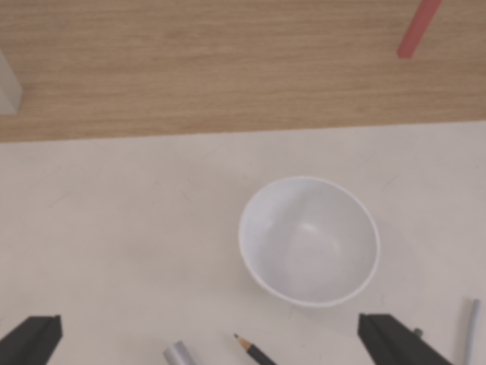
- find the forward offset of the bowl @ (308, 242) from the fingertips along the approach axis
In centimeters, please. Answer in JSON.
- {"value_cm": 32.2}
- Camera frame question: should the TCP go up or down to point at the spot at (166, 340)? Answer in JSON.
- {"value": "down"}
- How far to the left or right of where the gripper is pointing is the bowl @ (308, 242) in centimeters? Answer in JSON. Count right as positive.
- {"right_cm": 10.6}
